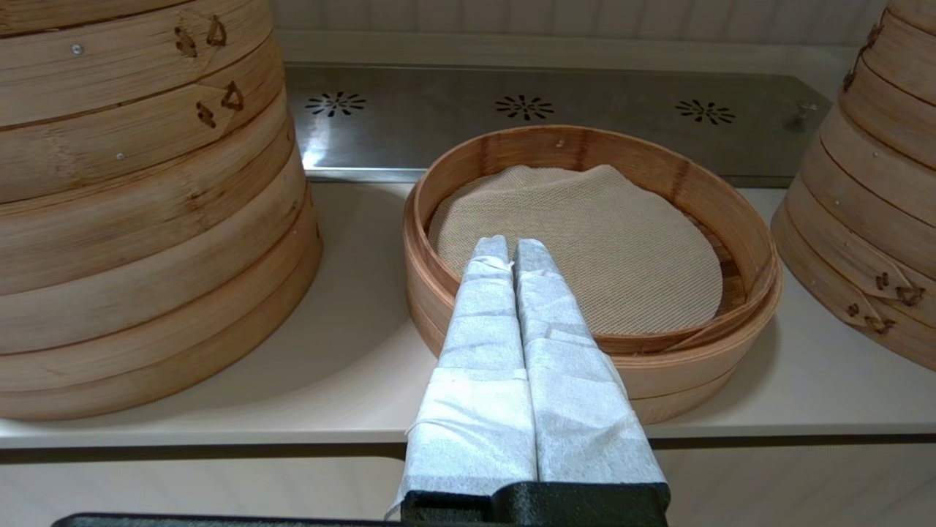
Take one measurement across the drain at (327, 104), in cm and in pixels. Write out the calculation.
True size ≈ 7.7 cm
Edge pixels: (304, 107), (366, 101)
Size in pixels = √((366 - 304)² + (107 - 101)²) = 62 px
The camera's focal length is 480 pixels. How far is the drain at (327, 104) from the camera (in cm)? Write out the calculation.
Depth = focal length × true size / size in pixels = 480 × 7.7 / 62 = 59.6 cm
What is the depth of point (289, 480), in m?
0.329
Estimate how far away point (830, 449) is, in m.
0.332
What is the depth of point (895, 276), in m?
0.329
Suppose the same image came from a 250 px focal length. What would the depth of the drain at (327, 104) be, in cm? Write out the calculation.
Depth = focal length × true size / size in pixels = 250 × 7.7 / 62 = 31.0 cm
